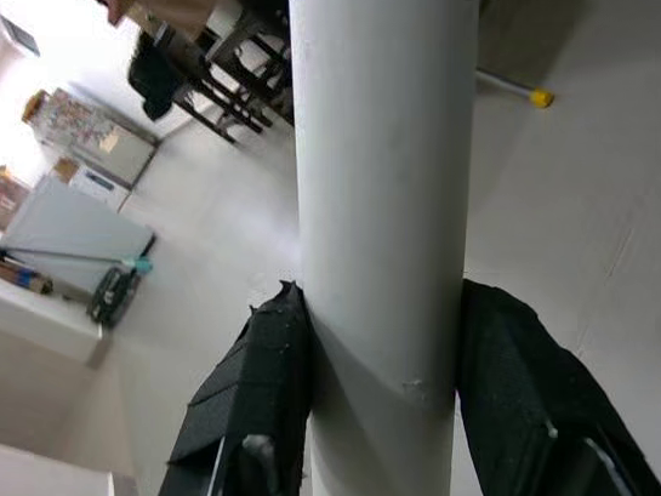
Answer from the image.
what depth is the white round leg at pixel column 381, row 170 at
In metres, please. Around 0.075m.
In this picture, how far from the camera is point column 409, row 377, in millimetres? Around 83mm.
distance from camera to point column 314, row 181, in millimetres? Around 80mm.
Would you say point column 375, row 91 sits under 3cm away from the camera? No.
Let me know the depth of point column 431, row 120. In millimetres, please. Around 73mm.
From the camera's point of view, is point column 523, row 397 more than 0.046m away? Yes.
